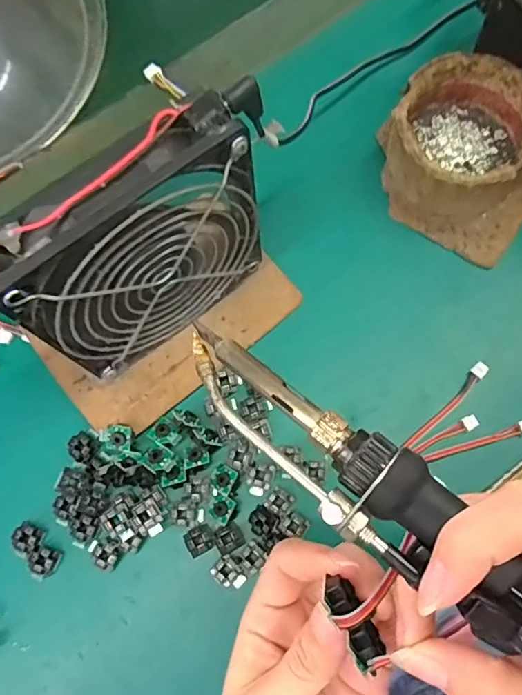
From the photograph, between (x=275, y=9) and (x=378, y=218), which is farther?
(x=275, y=9)

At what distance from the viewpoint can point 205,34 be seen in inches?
15.12

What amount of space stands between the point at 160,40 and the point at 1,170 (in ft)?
0.464

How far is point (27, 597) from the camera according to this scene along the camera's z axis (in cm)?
27.5

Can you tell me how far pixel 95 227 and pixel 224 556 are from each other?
0.584 feet

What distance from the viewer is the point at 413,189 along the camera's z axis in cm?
31.6

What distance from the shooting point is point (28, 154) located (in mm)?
359

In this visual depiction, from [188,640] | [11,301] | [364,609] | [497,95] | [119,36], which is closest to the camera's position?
[364,609]

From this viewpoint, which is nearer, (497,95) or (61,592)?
(61,592)

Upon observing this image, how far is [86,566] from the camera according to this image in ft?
0.910

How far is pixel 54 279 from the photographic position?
0.206 meters

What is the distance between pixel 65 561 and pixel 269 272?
20.6 cm

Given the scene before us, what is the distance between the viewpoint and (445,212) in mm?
317

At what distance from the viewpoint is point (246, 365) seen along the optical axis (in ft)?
0.542

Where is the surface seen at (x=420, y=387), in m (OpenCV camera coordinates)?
(0.095, 0.024, 0.291)

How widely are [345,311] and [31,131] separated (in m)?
0.233

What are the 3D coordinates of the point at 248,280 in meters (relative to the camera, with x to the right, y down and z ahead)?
(-0.006, -0.039, 0.320)

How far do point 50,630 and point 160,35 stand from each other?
0.388m

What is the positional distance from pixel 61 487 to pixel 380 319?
0.205 meters

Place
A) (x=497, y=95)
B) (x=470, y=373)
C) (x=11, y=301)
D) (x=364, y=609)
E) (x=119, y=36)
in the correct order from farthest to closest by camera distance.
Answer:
(x=119, y=36) → (x=497, y=95) → (x=470, y=373) → (x=11, y=301) → (x=364, y=609)

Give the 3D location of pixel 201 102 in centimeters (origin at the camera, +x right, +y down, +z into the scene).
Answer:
(-2.2, -9.2, 20.6)

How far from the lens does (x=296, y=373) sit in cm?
30.2

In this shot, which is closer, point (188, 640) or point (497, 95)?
point (188, 640)
